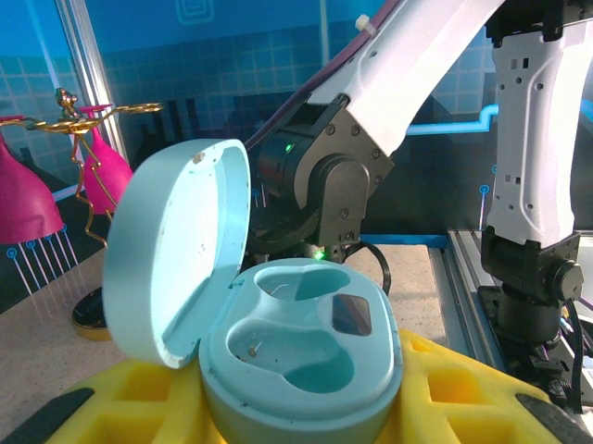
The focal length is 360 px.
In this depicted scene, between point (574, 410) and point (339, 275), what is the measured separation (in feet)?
1.269

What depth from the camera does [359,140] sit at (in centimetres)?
22.2

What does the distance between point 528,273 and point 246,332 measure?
14.89 inches

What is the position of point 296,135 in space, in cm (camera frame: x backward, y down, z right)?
(-23.4, -5.6, 0.0)

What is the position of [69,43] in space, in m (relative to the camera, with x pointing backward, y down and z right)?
(-0.721, -0.359, -0.458)

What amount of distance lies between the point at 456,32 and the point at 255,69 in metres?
0.524

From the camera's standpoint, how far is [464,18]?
9.31 inches

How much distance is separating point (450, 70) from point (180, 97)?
0.529m

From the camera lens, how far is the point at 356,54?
0.783 feet

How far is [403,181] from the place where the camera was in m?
0.710

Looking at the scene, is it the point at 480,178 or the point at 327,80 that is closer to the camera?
the point at 327,80

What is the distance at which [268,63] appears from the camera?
27.03 inches

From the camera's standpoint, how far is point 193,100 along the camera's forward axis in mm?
749

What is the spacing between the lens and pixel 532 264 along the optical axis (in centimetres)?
35.8

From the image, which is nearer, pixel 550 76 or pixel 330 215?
pixel 330 215

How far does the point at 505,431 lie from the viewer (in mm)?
60

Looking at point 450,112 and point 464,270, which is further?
point 450,112

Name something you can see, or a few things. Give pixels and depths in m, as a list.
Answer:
- open pale-blue plastic charging case (296, 361): 0.075 m
